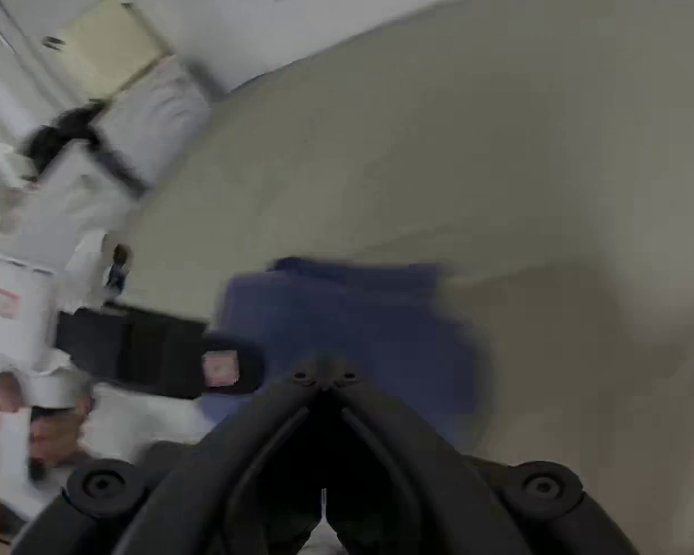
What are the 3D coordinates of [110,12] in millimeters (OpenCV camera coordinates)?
(-1113, -1179, 836)

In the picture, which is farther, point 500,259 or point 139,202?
point 139,202

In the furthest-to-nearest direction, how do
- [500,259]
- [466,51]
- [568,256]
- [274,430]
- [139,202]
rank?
[139,202]
[466,51]
[500,259]
[568,256]
[274,430]

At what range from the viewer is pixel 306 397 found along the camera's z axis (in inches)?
3.42

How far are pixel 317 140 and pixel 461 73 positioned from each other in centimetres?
25.1

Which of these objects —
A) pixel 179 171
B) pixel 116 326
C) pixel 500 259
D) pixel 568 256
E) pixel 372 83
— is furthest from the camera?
pixel 179 171

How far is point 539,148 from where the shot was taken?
0.248 m

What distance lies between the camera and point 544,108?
26.6 cm

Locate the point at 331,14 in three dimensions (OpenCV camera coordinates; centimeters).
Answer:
(-4.5, -95.0, 89.5)

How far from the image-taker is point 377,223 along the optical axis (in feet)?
1.018

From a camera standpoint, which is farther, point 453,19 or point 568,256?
point 453,19

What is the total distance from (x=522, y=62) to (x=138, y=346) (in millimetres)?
510

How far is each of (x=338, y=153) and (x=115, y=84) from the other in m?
1.345

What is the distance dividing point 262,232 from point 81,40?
1.459m

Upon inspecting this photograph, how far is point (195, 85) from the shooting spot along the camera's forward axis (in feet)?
3.887

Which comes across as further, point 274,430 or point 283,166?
point 283,166

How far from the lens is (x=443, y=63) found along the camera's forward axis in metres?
0.425

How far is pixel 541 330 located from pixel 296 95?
0.754 m

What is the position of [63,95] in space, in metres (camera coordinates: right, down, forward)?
(-1.789, -1.043, 1.225)

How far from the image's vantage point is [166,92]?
107.9 cm

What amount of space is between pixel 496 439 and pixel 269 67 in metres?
1.523

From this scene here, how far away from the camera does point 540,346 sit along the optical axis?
0.581 feet

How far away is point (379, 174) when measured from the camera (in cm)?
34.9
